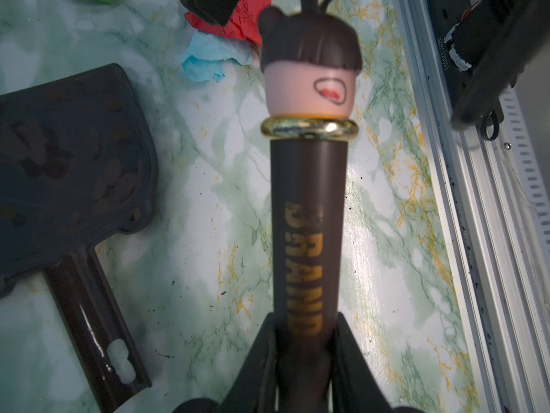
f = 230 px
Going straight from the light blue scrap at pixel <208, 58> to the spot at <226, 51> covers 2.2cm.
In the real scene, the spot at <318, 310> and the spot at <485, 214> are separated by 29.7cm, point to point.
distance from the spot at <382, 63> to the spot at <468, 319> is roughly 29.8cm
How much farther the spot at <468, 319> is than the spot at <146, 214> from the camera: 4.3cm.
